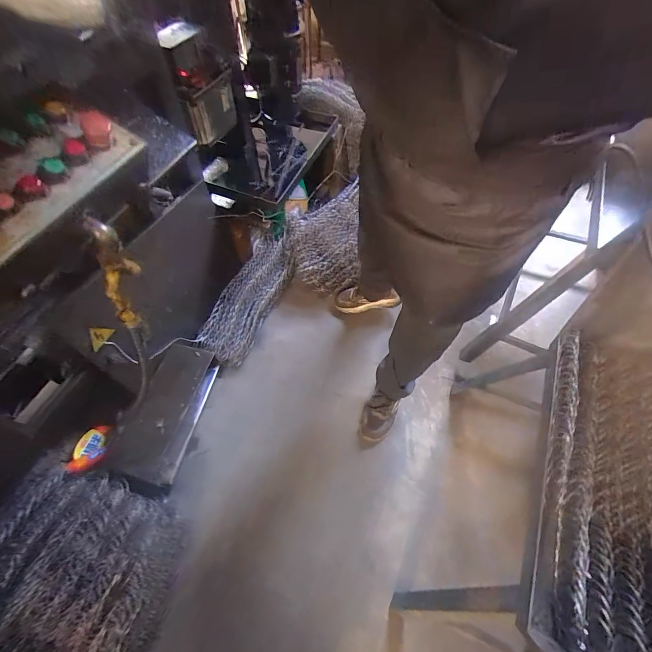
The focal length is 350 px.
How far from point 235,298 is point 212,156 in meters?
0.550

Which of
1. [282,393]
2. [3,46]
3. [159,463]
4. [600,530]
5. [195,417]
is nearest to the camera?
[3,46]

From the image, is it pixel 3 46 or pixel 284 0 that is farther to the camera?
pixel 284 0

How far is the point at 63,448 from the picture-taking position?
1.084 meters

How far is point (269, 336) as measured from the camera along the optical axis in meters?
1.307

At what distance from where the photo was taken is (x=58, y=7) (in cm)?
33.3

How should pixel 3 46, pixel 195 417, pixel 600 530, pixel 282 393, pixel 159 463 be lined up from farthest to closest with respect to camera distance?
1. pixel 282 393
2. pixel 195 417
3. pixel 159 463
4. pixel 600 530
5. pixel 3 46

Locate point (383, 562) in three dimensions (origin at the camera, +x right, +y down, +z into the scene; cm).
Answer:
(15.9, 65.3, 97.1)

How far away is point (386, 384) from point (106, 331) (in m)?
0.818

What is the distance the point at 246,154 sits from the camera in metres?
1.392

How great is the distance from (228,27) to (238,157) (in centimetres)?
40.9

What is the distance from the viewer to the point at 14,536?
32.83 inches

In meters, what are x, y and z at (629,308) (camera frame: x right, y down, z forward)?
(0.548, -0.031, 0.633)

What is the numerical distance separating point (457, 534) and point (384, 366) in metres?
0.508

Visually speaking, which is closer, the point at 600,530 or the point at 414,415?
the point at 600,530

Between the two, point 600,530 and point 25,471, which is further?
point 25,471

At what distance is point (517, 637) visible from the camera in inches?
29.54

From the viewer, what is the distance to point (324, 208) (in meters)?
1.412

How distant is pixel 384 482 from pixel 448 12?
1.131 meters

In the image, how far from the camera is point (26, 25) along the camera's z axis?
0.533 meters

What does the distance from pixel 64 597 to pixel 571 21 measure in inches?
43.67

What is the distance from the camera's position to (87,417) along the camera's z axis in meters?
1.141

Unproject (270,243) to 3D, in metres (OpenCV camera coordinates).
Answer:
(-0.219, -0.324, 1.385)
